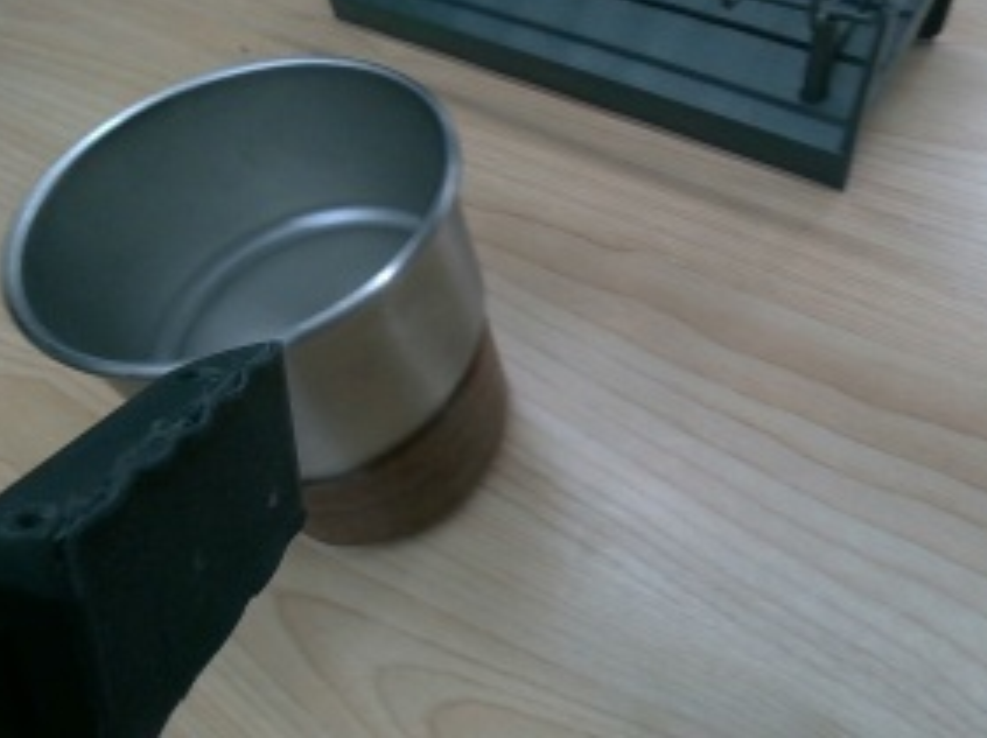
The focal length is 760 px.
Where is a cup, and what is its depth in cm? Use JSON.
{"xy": [243, 222], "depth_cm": 17.4}
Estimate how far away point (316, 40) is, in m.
0.316
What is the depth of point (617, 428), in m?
0.192
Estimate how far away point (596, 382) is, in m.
0.201
